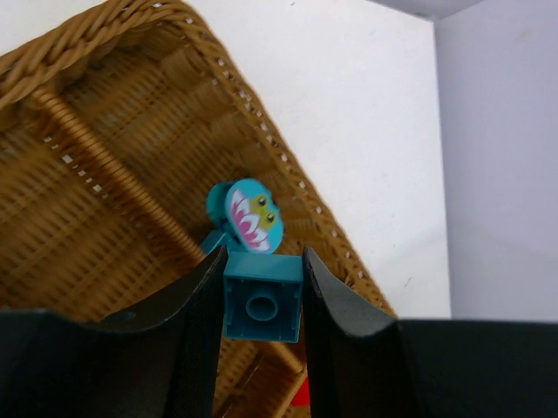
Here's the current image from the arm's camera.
### What is the Euclidean distance between the surface at [442, 199] and the surface at [479, 248]?
(a) 19 centimeters
(b) 11 centimeters
b

### How much further from the camera does the surface at [497, 72] appear to be than the surface at [67, 257]?
(a) 13 centimeters
(b) 27 centimeters
b

### Depth reading at the surface at [479, 248]?
(a) 293 centimeters
(b) 167 centimeters
(c) 95 centimeters
(d) 54 centimeters
d

### What distance separates the surface at [201, 72] from the camera?
(a) 39 centimeters
(b) 22 centimeters
b

### Who's closer to the camera, the surface at [155, 35] or the surface at [442, 199]?
(a) the surface at [442, 199]
(b) the surface at [155, 35]
b

### How far is the surface at [139, 280] from where the picture was taken?
(a) 11 centimeters
(b) 5 centimeters
(c) 23 centimeters
(d) 3 centimeters
c

